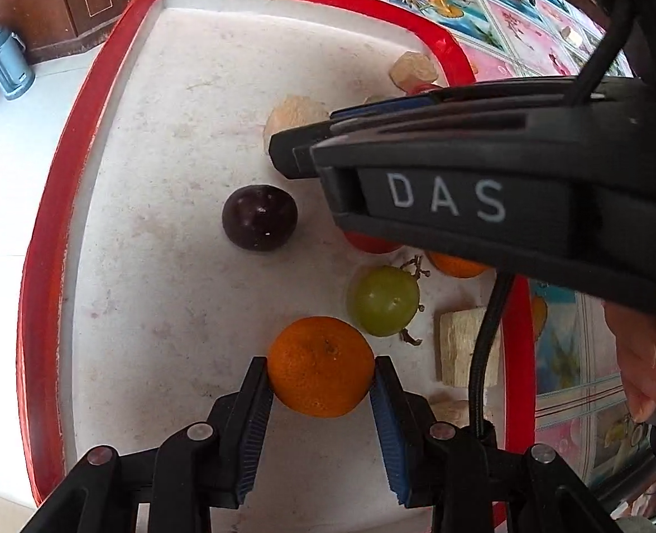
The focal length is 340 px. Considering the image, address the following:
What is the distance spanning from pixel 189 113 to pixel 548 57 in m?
0.40

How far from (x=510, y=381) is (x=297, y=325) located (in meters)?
0.11

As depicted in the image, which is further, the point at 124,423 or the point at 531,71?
the point at 531,71

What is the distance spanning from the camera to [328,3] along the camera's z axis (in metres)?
0.17

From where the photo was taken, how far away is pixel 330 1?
173 mm

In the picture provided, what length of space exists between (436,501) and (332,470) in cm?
7.1

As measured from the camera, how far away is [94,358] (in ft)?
0.35

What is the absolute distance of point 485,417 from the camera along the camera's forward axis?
0.482 feet

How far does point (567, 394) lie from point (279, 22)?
0.983 feet

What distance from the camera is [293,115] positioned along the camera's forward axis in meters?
0.13

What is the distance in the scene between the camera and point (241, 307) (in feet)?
0.42

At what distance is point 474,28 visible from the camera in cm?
25.4

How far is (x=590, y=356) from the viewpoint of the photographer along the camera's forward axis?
0.18 metres

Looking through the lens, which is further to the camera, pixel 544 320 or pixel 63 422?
pixel 544 320

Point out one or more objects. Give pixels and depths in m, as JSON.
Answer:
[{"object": "orange mandarin", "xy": [321, 365], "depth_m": 0.100}, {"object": "green grape", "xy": [382, 300], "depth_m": 0.127}, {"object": "dark plum", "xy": [259, 218], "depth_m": 0.118}]

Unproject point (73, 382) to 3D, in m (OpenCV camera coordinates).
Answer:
(-0.099, 0.045, 0.101)

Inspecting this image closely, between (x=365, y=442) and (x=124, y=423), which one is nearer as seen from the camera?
(x=124, y=423)

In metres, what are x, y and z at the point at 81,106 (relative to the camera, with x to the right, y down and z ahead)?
(-0.100, -0.067, 0.103)
